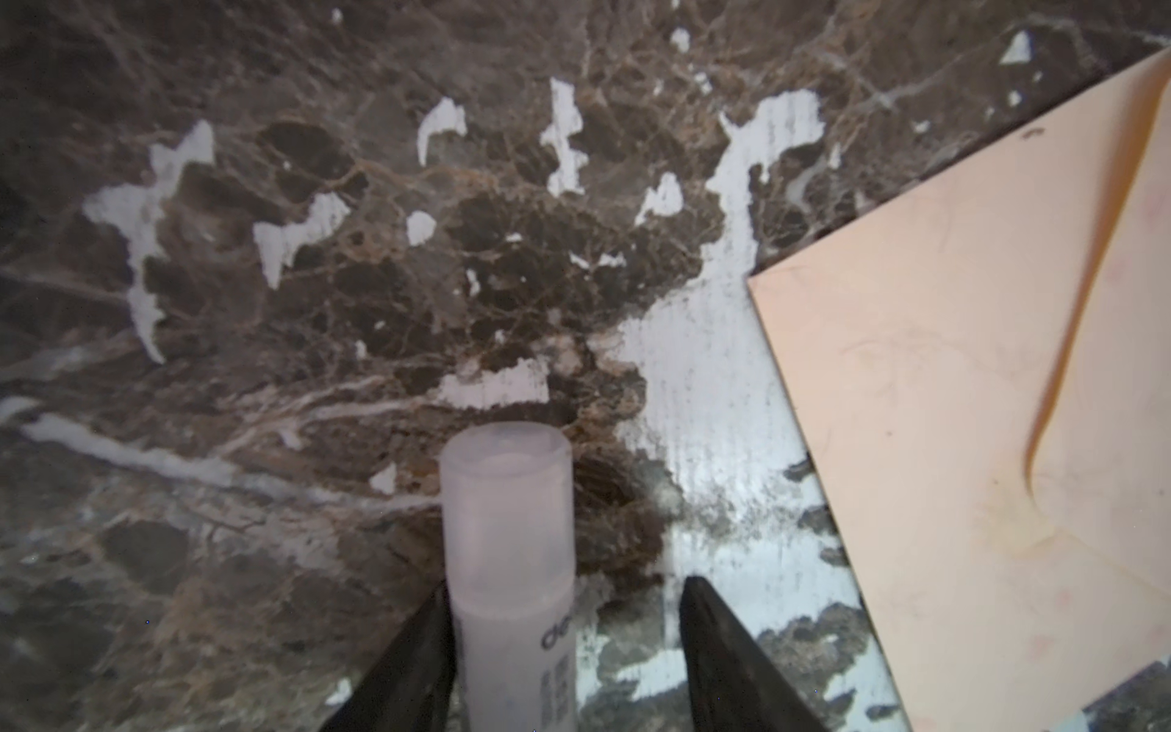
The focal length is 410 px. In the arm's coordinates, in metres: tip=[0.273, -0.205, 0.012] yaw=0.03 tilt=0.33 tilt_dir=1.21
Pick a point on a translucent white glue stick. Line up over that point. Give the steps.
Translucent white glue stick: pixel (506, 672)
Where the gripper would land: (566, 602)
Error right in the image: about -0.013 m
Error up in the image: about 0.001 m
Image right, in the arm's axes = (cos(yaw), sin(yaw)) = (cos(0.03), sin(0.03)) = (1.000, 0.030)
Image up, in the arm's axes = (-sin(yaw), cos(yaw)) = (-0.030, 1.000)
Move = error right * image right + error up * image up = -0.013 * (1.000, 0.030) + 0.001 * (-0.030, 1.000) = (-0.013, 0.001) m
Goal = tip + move = (0.273, -0.205) + (-0.013, 0.001) = (0.260, -0.204) m
Length of the move = sqrt((-0.013)^2 + 0.001^2) = 0.013 m
Already lined up (within 0.02 m)? 0.013 < 0.02, so yes
